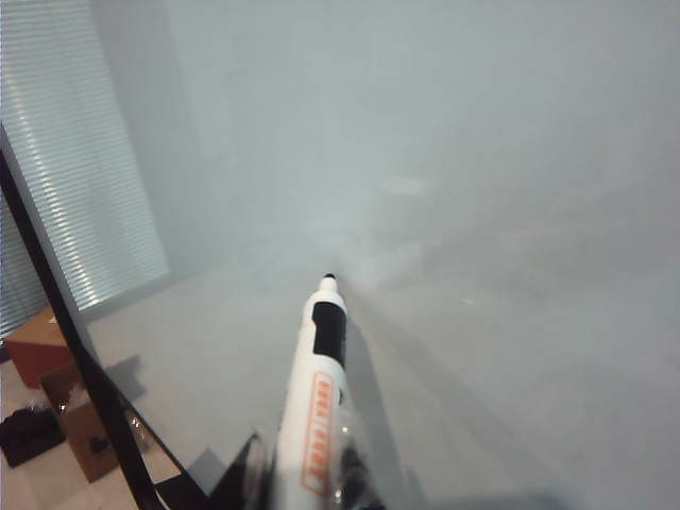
Prompt: From the camera, how far is pixel column 164, row 485? Measure in feet.
Response: I'd estimate 1.9ft.

Prompt: What's the z-distance of pixel column 14, row 474 from the camera? Measure in feet.
Response: It's 5.0ft away.

Prompt: What distance is pixel column 135, row 461 from the camera at? Measure in feet.
Response: That's 3.2ft.

